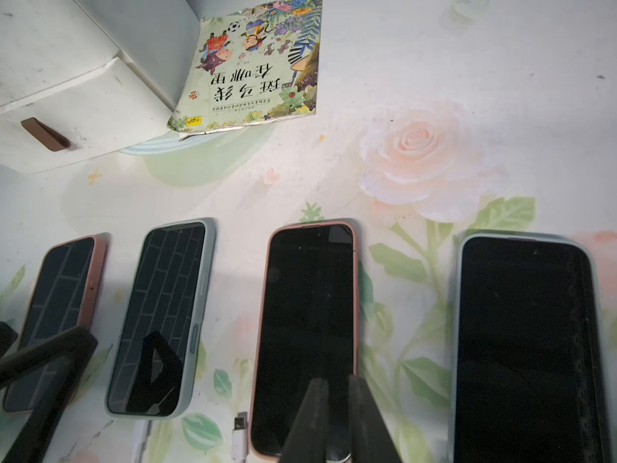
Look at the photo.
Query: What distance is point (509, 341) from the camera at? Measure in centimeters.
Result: Close to 14.2 cm.
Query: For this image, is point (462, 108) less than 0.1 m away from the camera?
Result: no
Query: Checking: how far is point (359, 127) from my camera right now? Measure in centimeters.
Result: I'd estimate 24.9 cm.
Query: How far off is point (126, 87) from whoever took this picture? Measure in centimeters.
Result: About 28.7 cm from the camera.
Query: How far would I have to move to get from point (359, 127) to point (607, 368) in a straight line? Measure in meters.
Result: They're about 0.235 m apart.
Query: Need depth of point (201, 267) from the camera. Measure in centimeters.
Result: Its depth is about 23.8 cm.
